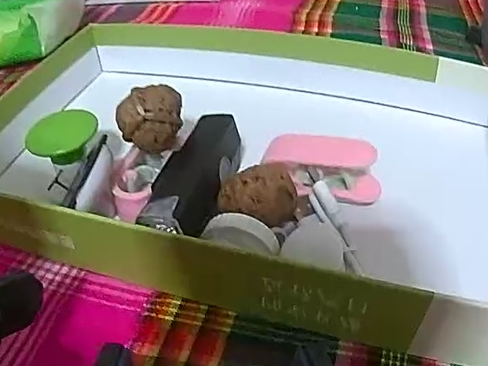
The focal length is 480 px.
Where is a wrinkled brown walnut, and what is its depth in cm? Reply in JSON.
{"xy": [148, 118], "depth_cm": 18.4}
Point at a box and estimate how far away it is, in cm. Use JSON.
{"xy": [449, 245], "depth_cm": 17.6}
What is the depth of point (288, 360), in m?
0.152
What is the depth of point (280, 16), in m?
0.347
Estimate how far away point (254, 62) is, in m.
0.253
